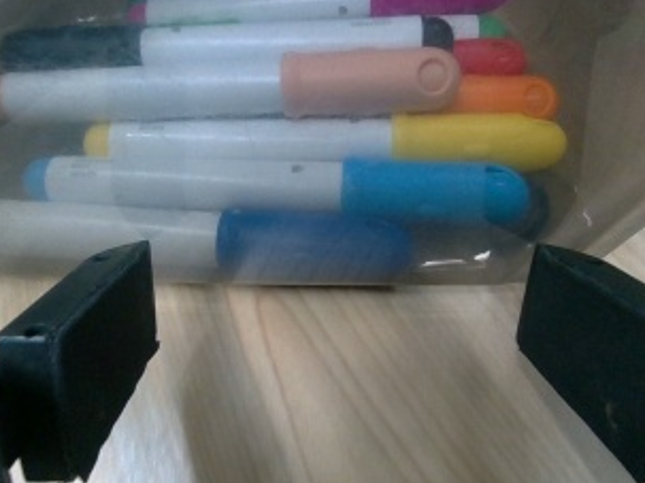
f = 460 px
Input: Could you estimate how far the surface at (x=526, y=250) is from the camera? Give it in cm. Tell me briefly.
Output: The surface at (x=526, y=250) is at a depth of 10.0 centimetres.
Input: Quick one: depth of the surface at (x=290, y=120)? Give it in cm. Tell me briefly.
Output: In camera coordinates, the surface at (x=290, y=120) has a depth of 8.3 centimetres.
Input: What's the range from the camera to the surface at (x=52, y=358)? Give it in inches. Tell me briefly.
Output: In this image, the depth of the surface at (x=52, y=358) is roughly 2.3 inches.
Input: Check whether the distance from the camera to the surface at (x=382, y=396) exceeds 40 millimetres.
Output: Yes
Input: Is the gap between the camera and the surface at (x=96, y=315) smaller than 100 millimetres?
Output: Yes
